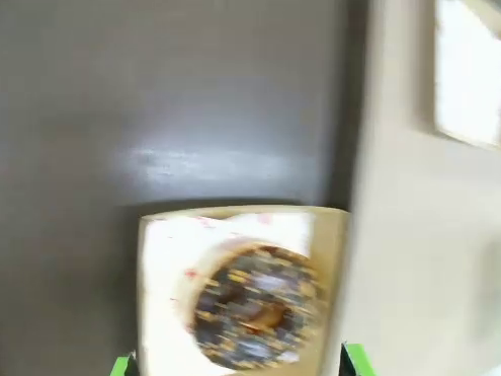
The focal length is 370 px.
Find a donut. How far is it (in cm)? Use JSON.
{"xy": [255, 303], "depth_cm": 23.6}
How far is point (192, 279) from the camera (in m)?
0.24
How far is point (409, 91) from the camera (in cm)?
27.8
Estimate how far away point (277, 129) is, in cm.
24.4
